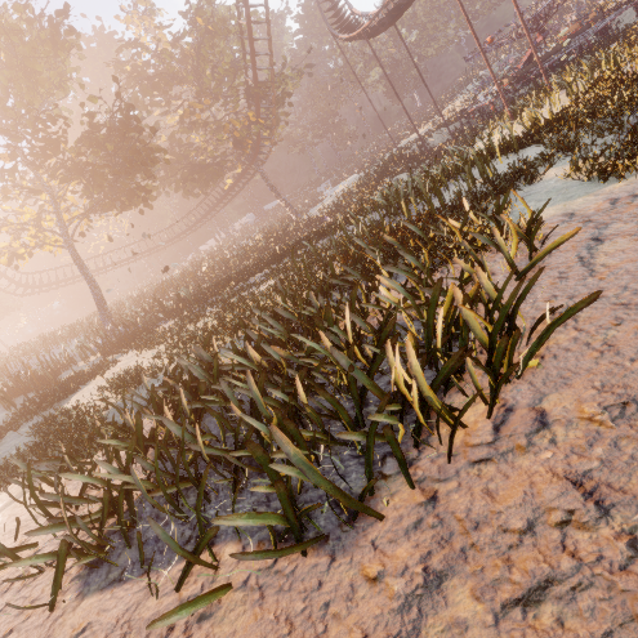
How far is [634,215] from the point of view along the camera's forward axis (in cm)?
528

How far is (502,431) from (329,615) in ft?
5.03

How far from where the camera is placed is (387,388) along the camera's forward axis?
393cm

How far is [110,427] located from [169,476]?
183 centimetres

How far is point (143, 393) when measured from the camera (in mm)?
8918

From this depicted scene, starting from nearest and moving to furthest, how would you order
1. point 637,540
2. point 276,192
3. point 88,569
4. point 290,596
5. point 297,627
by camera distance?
point 637,540, point 297,627, point 290,596, point 88,569, point 276,192

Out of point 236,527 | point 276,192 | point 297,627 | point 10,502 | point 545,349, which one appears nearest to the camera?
point 297,627

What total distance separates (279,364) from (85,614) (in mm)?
3026

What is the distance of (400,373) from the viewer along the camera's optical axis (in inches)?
123

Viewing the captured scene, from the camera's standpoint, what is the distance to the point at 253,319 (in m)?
6.59

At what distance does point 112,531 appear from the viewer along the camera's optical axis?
3.92 meters

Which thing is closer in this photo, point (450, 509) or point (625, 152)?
point (450, 509)

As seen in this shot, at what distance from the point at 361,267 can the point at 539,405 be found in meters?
6.57

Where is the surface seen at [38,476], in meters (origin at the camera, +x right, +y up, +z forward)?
(-4.09, -2.31, 5.73)

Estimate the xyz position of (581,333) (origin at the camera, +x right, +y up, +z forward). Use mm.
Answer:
(2018, -126, 3221)

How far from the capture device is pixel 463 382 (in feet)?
11.1

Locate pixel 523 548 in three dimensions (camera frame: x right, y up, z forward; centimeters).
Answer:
(96, -108, 186)

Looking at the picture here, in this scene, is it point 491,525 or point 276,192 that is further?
point 276,192

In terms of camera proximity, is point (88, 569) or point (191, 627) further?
point (88, 569)

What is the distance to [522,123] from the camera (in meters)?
18.4

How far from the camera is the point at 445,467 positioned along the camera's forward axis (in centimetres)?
259

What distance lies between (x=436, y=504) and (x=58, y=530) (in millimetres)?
3564

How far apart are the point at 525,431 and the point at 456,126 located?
38660 mm
